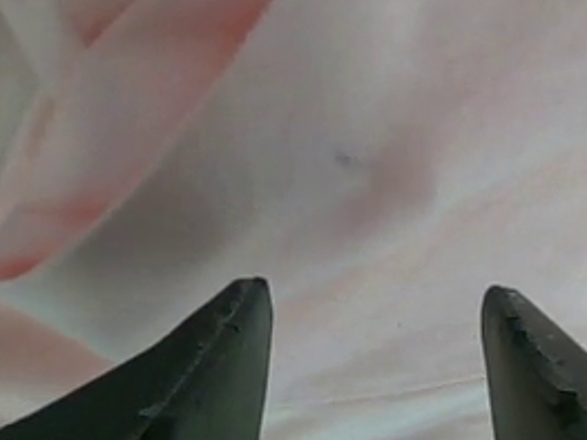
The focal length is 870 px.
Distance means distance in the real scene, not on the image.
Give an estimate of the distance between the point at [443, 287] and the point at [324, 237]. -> 3.3 cm.
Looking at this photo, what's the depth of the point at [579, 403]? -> 9.0 cm.
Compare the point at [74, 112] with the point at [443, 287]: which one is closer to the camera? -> The point at [74, 112].
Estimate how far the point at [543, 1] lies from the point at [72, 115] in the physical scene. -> 9.8 cm.
